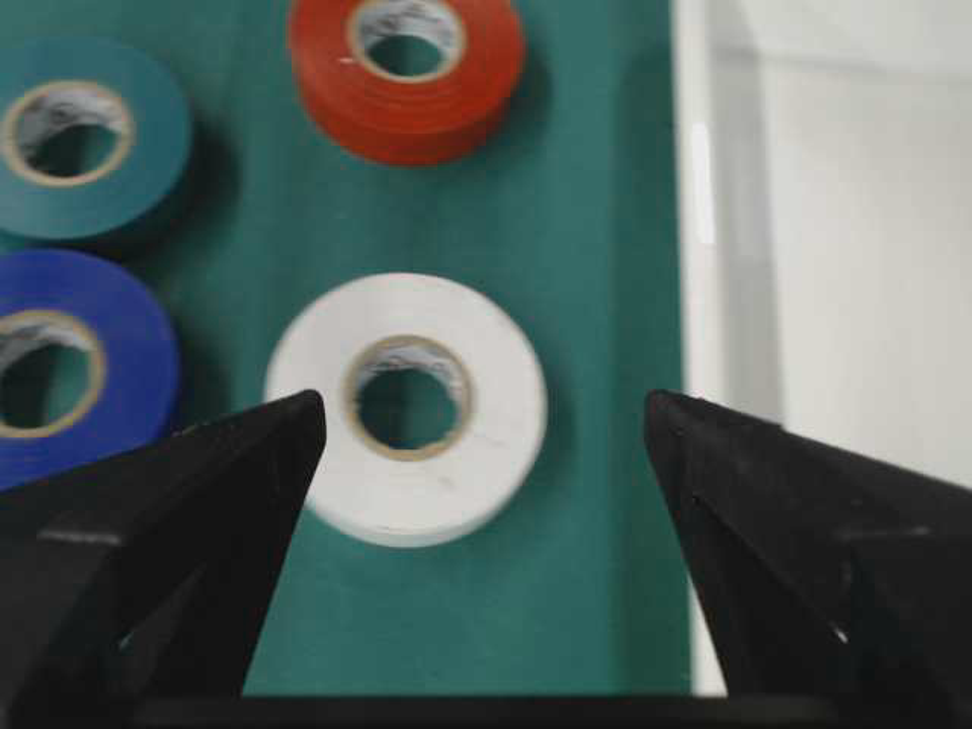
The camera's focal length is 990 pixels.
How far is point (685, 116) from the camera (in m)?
0.285
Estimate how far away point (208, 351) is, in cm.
28.7
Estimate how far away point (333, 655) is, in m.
0.260
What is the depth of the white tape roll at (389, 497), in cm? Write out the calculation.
Real size: about 7.6 cm
Edges: (362, 279), (464, 533)
Size in pixels = sqrt((464 - 362)^2 + (533 - 279)^2) = 274 px
Distance = focal length * real size / size in pixels = 990 * 7.6 / 274 = 27.5 cm
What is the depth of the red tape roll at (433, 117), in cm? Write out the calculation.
Real size: about 6.7 cm
Edges: (298, 82), (515, 82)
Size in pixels = 515 - 298 = 217 px
Distance = focal length * real size / size in pixels = 990 * 6.7 / 217 = 30.6 cm
